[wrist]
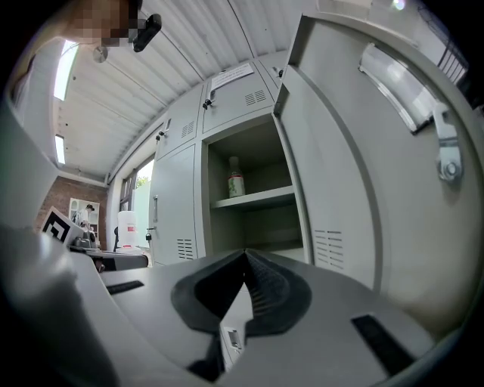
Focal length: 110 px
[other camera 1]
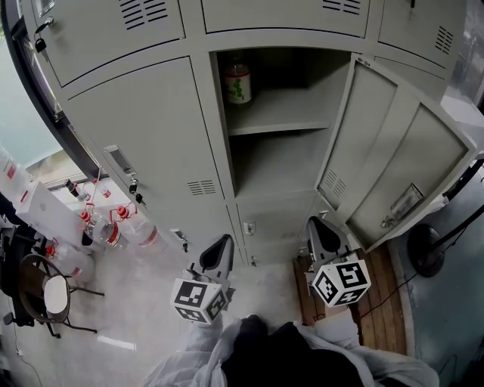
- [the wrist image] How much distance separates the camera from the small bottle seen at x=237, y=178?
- 44.6 cm, roughly.
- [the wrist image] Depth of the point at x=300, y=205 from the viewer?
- Somewhere near 21.6 cm.
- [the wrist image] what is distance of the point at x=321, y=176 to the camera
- The point at x=321, y=176 sits about 16.3 cm away.
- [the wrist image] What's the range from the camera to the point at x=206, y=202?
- Its depth is about 32.3 cm.
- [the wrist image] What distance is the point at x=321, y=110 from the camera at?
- The point at x=321, y=110 sits about 12.5 cm away.
